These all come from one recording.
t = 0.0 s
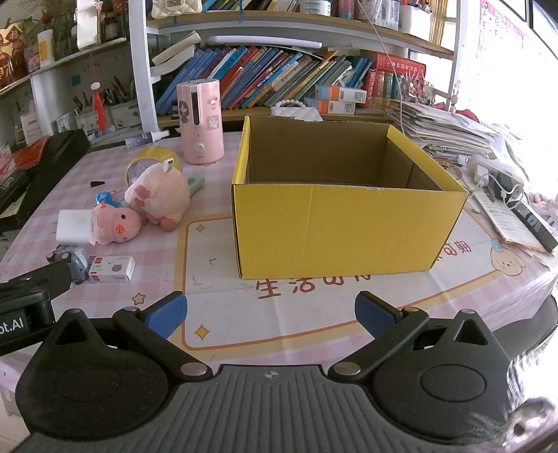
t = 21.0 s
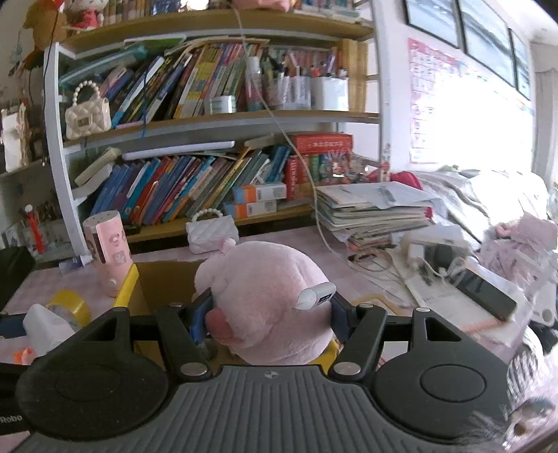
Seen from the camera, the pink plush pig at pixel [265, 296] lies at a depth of 4 inches.
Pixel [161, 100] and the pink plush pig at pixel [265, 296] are 27 inches apart.
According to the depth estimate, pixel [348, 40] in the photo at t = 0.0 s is 27 inches from the camera.
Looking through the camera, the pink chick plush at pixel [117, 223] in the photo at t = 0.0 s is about 12 inches away.
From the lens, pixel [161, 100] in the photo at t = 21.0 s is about 23 inches away.
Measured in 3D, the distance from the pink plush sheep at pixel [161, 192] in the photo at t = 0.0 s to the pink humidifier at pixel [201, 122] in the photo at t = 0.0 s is 8 inches.
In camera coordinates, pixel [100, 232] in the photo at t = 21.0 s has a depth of 16 inches.
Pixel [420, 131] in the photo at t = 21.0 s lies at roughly 44 inches from the camera.
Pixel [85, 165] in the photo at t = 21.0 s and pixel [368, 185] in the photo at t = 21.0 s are 36 inches apart.
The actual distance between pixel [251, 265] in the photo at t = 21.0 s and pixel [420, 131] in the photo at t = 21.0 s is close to 55 inches.
